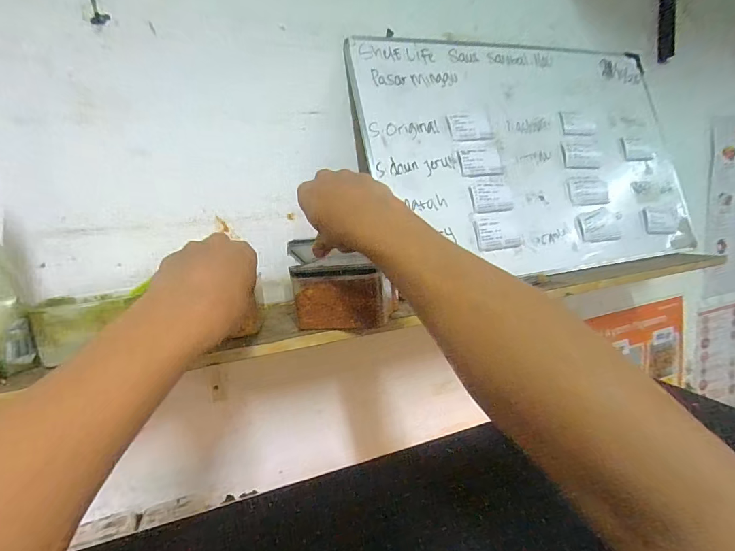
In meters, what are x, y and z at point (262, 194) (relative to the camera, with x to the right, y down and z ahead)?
(-0.150, -0.116, 0.563)

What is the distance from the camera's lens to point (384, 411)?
0.664 meters

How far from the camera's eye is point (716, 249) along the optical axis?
2.965 ft

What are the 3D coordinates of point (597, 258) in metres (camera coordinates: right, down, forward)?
(0.371, -0.027, 0.619)

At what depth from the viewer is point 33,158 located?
472mm

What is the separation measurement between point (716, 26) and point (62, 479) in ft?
4.190

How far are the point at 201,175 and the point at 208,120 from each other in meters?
0.075

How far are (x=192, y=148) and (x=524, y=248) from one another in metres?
0.488

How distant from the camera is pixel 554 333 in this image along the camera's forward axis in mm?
198

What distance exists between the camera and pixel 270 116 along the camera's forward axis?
0.559 metres

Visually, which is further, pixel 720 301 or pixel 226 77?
pixel 720 301

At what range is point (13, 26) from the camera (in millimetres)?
452

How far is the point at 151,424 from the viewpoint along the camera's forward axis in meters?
0.526

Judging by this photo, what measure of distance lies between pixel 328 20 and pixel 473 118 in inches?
9.89

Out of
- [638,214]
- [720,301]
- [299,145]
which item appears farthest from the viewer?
[720,301]

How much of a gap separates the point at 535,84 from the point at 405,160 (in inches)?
11.26

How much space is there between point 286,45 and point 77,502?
1.840 feet

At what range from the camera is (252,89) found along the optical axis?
546 mm

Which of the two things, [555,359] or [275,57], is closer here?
[555,359]

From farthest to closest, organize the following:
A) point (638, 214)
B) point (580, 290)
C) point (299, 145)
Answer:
point (638, 214), point (299, 145), point (580, 290)

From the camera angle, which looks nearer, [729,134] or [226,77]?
[226,77]

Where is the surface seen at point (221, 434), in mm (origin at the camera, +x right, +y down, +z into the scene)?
(-213, 233, 570)

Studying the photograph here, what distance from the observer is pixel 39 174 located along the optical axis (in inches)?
18.72
